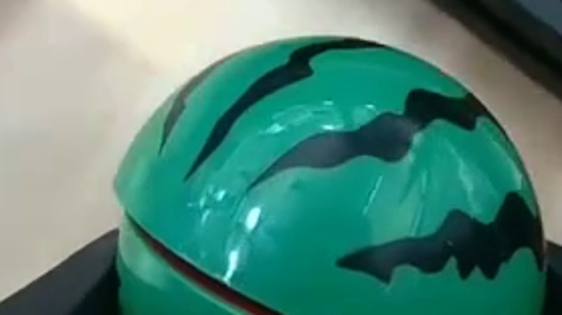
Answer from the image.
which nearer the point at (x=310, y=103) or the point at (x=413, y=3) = The point at (x=310, y=103).
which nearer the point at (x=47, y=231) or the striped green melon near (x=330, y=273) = The striped green melon near (x=330, y=273).
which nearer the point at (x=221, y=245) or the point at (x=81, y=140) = The point at (x=221, y=245).
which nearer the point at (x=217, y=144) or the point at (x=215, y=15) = The point at (x=217, y=144).
